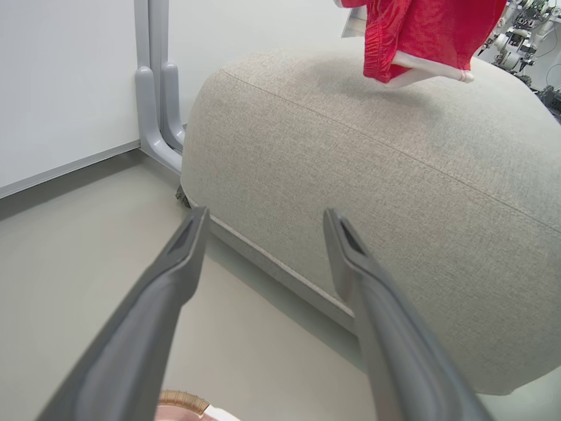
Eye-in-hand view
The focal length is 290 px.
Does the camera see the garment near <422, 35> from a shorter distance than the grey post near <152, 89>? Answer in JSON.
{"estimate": true}
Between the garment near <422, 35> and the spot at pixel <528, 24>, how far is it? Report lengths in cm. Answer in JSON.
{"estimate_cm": 342.7}
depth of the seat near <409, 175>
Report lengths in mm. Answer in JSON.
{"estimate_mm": 292}
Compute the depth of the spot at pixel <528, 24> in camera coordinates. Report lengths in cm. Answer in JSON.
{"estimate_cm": 254.5}
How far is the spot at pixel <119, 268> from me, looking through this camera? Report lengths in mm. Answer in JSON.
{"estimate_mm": 464}
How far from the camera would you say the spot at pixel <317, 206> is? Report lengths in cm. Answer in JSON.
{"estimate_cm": 33.4}
